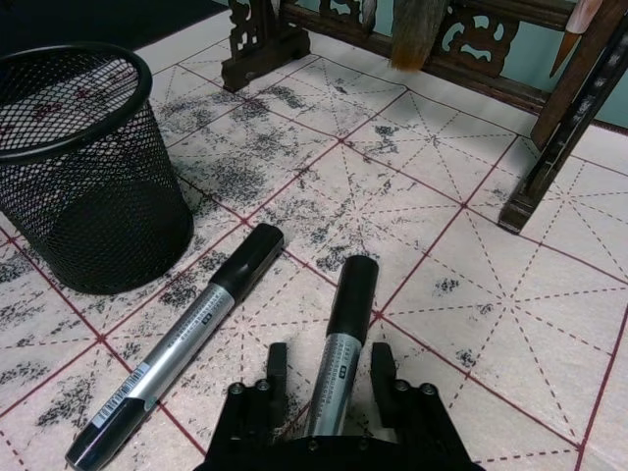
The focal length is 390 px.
Pixel (142, 329) vs pixel (111, 398), which is nearer the lens? pixel (111, 398)
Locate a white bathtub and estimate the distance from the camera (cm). I can't find the white bathtub in this picture.
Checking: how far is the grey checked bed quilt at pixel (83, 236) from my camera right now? I can't see the grey checked bed quilt here.
